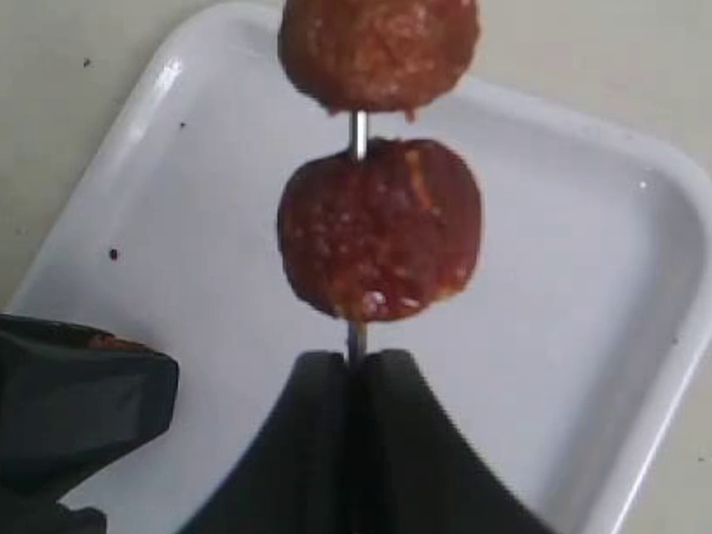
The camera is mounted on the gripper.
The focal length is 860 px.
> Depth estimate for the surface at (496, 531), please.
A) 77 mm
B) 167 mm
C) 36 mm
A
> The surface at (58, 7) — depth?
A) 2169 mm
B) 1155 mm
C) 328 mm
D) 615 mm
C
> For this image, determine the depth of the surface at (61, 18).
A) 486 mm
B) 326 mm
B
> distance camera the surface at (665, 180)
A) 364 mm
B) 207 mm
B
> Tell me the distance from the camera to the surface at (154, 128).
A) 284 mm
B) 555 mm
A
